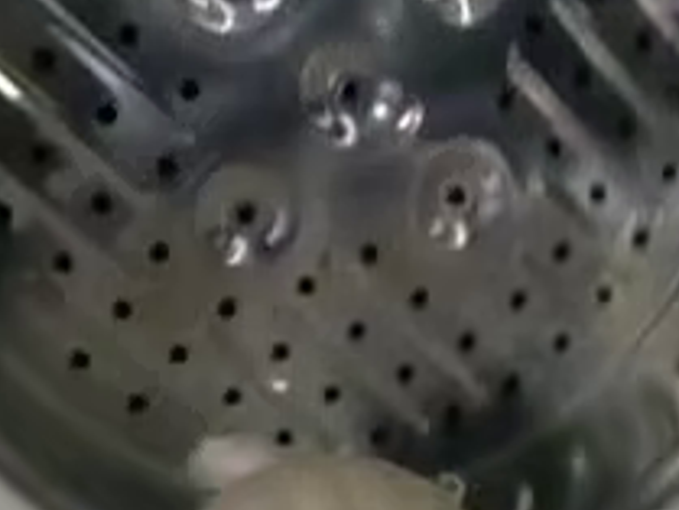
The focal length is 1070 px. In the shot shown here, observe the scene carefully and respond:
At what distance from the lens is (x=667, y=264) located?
0.39m

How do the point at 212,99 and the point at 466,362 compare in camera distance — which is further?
the point at 466,362

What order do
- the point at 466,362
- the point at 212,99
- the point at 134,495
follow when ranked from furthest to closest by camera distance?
1. the point at 466,362
2. the point at 212,99
3. the point at 134,495

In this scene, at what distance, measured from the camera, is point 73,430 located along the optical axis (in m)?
0.34

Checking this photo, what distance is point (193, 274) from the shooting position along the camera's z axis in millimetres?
353

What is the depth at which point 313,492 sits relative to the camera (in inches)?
8.79

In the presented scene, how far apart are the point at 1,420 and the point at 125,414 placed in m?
0.07

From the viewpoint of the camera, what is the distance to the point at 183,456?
360mm

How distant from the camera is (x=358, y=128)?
1.158 ft

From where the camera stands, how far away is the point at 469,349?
14.87 inches

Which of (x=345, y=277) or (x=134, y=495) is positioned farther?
(x=345, y=277)

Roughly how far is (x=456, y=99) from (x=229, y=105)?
0.07 metres

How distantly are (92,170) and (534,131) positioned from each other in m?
0.15

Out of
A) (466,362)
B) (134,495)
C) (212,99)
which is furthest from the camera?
(466,362)

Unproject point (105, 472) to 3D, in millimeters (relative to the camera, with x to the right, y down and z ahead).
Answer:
(-73, 67, 322)

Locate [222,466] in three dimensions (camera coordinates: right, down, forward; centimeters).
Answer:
(-4.0, 7.1, 34.9)

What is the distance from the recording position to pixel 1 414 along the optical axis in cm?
29.3

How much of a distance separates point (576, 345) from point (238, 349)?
0.12m

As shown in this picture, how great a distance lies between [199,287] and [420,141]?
8.7 cm

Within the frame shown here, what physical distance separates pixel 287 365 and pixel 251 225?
0.164 ft

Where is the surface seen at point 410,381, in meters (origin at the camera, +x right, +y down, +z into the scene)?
(0.024, 0.045, 0.377)

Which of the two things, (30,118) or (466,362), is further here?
(466,362)

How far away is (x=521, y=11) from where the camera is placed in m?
0.36
